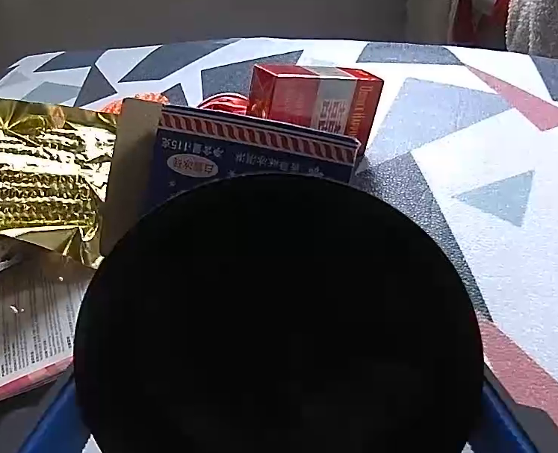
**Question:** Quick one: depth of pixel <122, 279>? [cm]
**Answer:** 10 centimetres

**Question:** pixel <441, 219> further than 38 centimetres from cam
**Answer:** Nope

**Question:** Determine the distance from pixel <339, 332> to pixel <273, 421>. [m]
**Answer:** 0.03 metres

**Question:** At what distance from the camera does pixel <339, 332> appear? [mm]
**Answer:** 113 millimetres

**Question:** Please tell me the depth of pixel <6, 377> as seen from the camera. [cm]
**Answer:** 20 centimetres

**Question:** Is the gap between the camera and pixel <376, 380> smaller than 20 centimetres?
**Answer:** Yep

